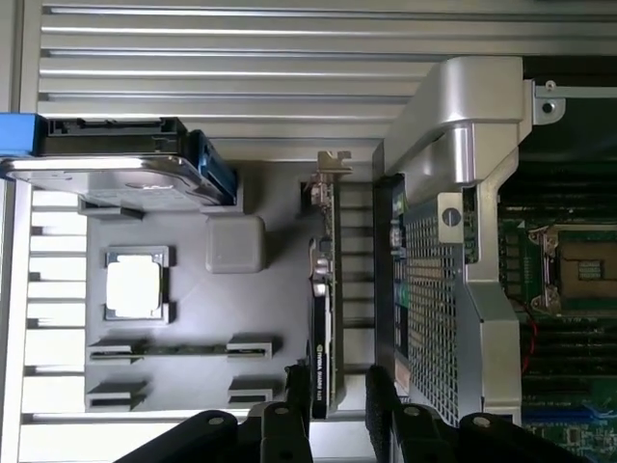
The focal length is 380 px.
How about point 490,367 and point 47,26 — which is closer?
point 490,367

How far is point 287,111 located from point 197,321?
0.659ft

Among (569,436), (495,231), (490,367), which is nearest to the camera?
(490,367)

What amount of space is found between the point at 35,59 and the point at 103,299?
0.755ft

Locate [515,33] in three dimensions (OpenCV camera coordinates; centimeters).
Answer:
(19.3, -18.9, 34.9)

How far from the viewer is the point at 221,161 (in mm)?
243

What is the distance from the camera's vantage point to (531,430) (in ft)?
1.006

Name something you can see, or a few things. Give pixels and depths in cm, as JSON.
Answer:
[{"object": "gpu", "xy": [323, 290], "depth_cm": 25.2}]

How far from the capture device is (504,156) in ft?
0.558

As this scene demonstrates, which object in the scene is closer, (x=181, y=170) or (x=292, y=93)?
(x=181, y=170)

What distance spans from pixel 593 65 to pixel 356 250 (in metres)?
0.206

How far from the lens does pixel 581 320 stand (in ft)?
1.020

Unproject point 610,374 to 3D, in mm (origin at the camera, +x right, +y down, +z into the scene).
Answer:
(248, 114, 307)

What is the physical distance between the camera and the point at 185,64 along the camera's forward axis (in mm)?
343

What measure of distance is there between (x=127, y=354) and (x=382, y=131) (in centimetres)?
28.3

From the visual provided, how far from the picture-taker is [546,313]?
311mm

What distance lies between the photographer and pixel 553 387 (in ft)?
1.008

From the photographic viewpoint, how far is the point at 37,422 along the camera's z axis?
326 millimetres
